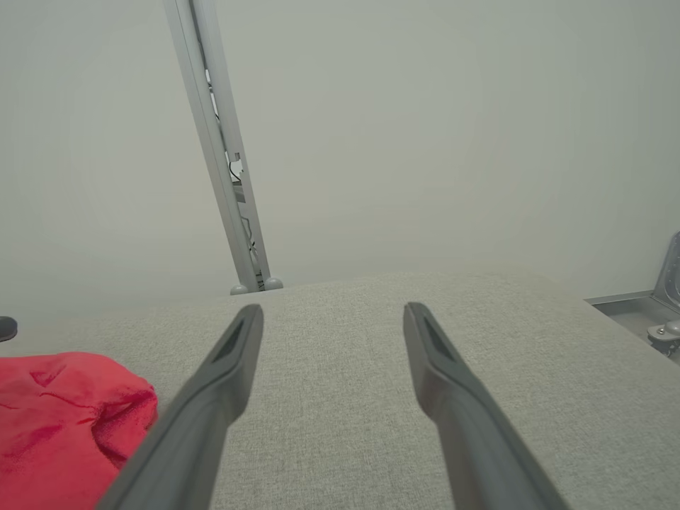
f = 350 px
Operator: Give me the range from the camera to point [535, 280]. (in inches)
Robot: 16.7 inches.
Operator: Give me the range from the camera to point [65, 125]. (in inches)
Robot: 22.2 inches.
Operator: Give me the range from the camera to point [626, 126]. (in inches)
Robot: 27.6 inches.
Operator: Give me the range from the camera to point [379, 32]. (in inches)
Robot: 22.7 inches.
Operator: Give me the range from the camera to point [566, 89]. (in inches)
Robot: 25.8 inches.
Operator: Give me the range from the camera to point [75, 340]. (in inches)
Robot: 14.7 inches.
